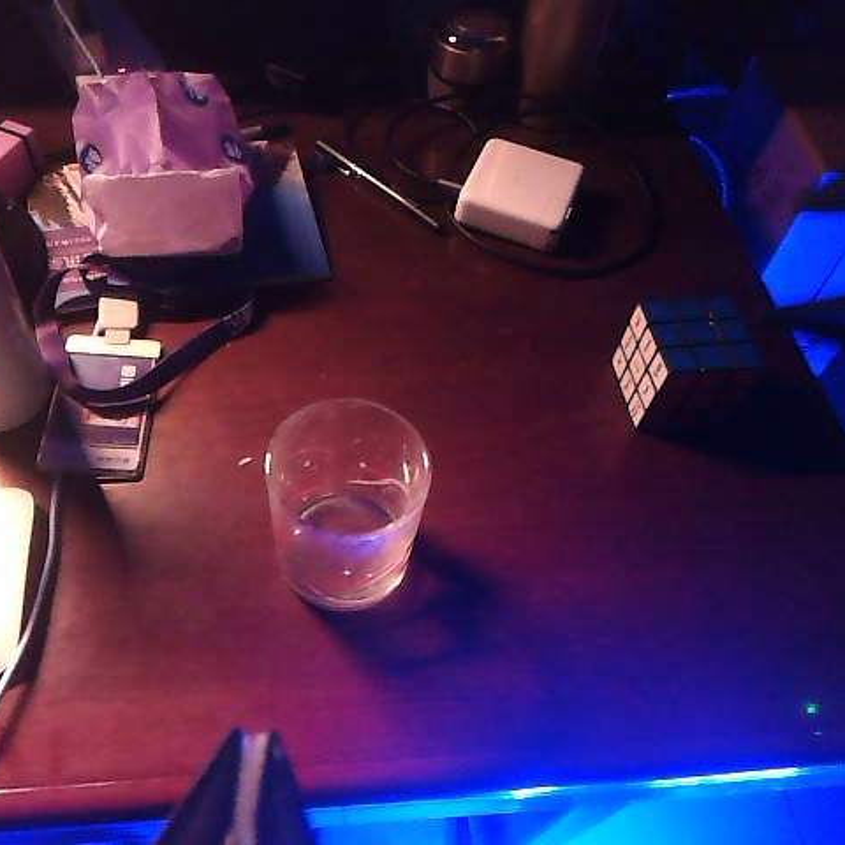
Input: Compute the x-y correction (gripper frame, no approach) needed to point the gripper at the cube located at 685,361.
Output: Right: 21.0 cm and down: 11.3 cm
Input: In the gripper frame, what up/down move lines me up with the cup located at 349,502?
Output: Down: 18.2 cm
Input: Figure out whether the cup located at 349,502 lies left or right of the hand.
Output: Right
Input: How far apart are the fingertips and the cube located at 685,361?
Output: Approximately 43.1 cm
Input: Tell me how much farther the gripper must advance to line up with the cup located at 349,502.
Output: Approximately 31.5 cm
